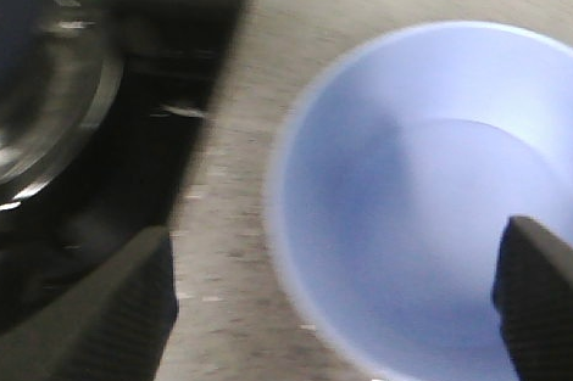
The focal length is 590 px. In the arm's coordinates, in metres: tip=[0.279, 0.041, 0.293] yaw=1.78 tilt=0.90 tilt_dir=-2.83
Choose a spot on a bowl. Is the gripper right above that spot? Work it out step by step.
Bowl: at (448, 128)
Where the gripper would land: (384, 345)
Error right in the image ≈ 0.035 m
Error up in the image ≈ 0.107 m
Image right, in the arm's axes = (cos(yaw), sin(yaw)) = (cos(1.78), sin(1.78)) = (-0.208, 0.978)
Image up, in the arm's axes = (-sin(yaw), cos(yaw)) = (-0.978, -0.208)
Move = error right × image right + error up × image up = 0.035 × (-0.208, 0.978) + 0.107 × (-0.978, -0.208) = (-0.112, 0.012) m
Target = tip + move = (0.279, 0.041) + (-0.112, 0.012) = (0.167, 0.053) m
Distance to move = √((-0.112)² + 0.012²) = 0.113 m
Lined up (within 0.02 m)? 0.113 ≥ 0.02, so no
